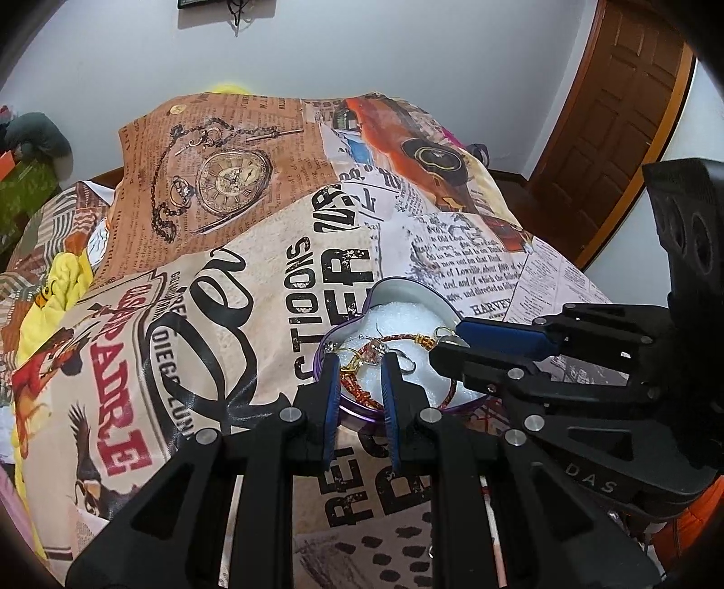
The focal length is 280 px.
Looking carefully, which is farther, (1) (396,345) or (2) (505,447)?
(1) (396,345)

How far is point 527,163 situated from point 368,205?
6.956 feet

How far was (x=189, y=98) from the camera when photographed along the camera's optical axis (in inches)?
15.23

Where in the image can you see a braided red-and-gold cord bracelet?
[407, 338]

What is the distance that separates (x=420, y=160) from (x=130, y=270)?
0.572m

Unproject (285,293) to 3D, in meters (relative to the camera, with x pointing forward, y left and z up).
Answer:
(0.188, 0.053, -0.001)

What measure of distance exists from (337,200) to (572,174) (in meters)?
1.964

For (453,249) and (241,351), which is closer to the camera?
(241,351)

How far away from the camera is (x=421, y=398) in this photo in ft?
0.293

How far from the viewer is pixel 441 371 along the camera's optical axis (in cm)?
13.1

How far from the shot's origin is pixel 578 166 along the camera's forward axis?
1307 mm

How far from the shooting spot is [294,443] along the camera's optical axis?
7.0 cm

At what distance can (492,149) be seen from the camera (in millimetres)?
1584

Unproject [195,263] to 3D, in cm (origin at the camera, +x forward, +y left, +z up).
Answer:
(29.0, 20.0, 3.4)

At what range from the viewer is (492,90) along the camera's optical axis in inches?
47.06

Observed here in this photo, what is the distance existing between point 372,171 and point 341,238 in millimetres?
194

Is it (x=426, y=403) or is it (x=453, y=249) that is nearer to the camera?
(x=426, y=403)

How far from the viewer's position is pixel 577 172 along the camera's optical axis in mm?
1335
